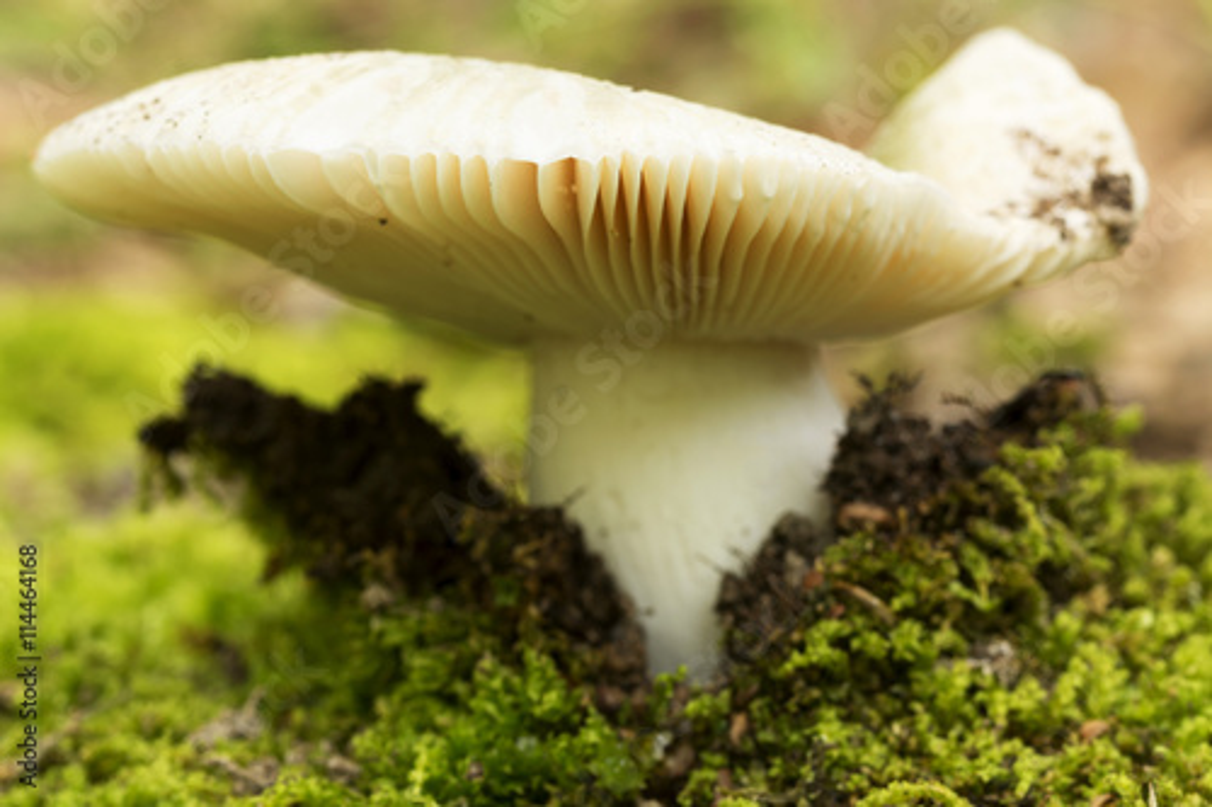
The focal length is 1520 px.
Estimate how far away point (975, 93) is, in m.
0.136
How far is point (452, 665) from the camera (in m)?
0.130
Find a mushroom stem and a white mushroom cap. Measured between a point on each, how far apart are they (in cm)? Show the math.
Mushroom stem: pixel (679, 466), depth ≈ 13.4 cm
White mushroom cap: pixel (619, 187), depth ≈ 11.0 cm
Offset in the image plane ≈ 2.2 cm
Depth offset = 13.4 − 11.0 = 2.4 cm
Total distance = √(offset in the image plane² + depth offset²) = √(2.2² + 2.4²) = 3.3 cm
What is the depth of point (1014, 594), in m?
0.127
